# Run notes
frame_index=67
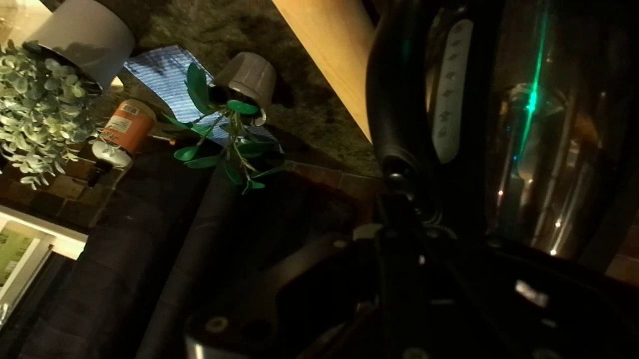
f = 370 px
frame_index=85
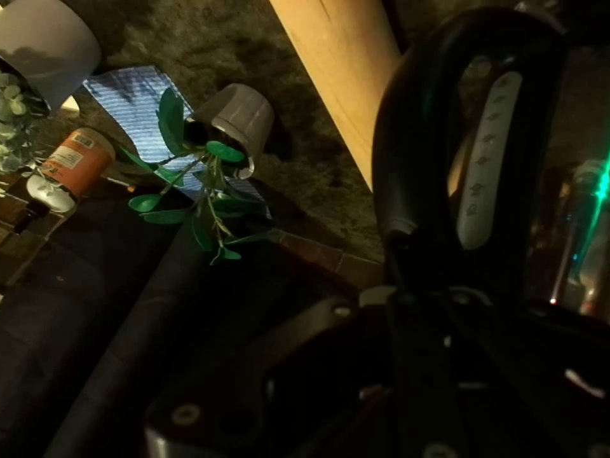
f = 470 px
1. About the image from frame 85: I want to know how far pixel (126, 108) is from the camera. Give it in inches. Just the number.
23.3
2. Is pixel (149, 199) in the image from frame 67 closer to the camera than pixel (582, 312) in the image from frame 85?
no
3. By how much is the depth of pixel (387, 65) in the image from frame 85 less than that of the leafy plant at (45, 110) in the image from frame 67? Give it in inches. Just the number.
4.6
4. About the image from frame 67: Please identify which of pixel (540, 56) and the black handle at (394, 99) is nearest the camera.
black handle at (394, 99)
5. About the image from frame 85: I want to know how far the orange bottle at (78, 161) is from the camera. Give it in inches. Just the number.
26.2
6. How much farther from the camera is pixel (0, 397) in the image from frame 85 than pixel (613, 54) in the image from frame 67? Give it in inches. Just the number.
12.8
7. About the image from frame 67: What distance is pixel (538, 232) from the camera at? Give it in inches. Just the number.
8.3
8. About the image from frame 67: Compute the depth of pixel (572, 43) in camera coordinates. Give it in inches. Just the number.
8.8
